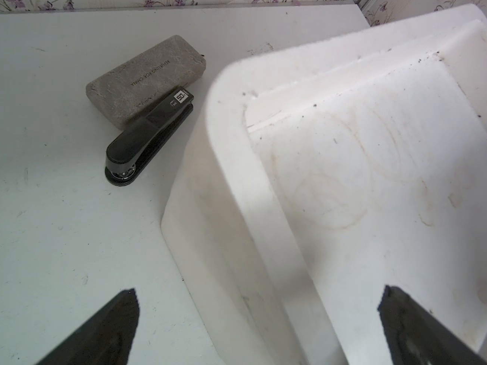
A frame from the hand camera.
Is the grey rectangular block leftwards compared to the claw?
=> Yes
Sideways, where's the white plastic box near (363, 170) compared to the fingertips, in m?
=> 0.061 to the right
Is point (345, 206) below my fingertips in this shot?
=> No
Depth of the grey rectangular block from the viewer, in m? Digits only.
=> 0.331
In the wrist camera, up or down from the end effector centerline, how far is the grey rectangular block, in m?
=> 0.015 up
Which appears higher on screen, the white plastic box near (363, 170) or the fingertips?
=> The white plastic box near (363, 170)
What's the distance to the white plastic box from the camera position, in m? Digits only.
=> 0.151
